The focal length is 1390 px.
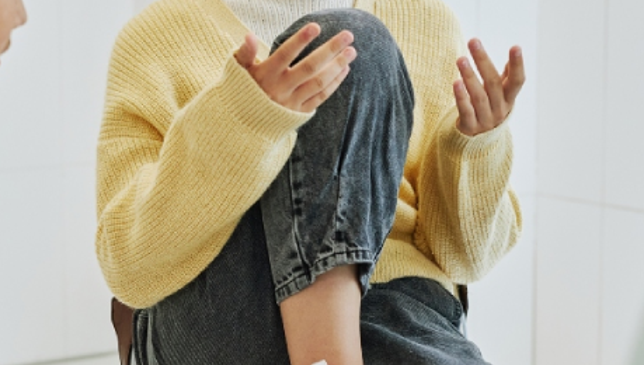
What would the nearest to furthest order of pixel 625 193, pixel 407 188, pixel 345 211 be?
pixel 345 211, pixel 407 188, pixel 625 193

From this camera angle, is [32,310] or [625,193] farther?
[32,310]

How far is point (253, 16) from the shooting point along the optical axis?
1.90m

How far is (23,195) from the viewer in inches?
133

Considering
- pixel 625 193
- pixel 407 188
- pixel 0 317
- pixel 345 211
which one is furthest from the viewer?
pixel 0 317

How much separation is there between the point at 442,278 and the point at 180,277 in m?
0.37

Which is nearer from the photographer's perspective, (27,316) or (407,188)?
(407,188)

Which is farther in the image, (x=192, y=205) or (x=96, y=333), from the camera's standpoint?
(x=96, y=333)

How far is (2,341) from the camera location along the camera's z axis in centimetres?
340

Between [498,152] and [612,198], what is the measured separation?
1.18 meters

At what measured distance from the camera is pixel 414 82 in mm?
1902

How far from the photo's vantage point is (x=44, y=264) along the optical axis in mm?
3445

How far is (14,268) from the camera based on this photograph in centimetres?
340

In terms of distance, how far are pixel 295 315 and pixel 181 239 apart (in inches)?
6.1

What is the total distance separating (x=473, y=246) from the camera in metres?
1.79

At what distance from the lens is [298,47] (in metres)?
1.52

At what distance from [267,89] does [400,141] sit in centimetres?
19

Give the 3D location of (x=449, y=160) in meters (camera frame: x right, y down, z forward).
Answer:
(0.16, -0.03, 1.76)

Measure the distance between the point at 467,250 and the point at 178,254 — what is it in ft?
1.31

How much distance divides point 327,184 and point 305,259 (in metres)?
0.09

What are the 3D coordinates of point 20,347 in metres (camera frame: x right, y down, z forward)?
(-0.75, 0.41, 3.43)

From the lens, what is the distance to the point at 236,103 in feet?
5.03

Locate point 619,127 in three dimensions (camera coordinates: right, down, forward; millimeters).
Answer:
(595, -113, 2863)
